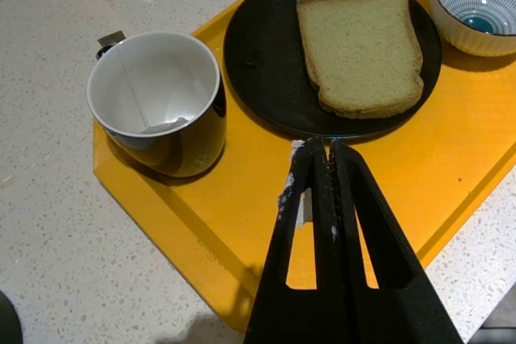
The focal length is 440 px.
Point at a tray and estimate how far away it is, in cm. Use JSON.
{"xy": [440, 161], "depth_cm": 37.8}
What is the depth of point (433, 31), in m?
0.411
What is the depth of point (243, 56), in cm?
41.5
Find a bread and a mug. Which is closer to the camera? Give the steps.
Bread: at (362, 52), depth ≈ 40.4 cm
Mug: at (153, 86), depth ≈ 34.9 cm
Depths: 34.9 < 40.4
Answer: mug
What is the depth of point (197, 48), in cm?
31.1
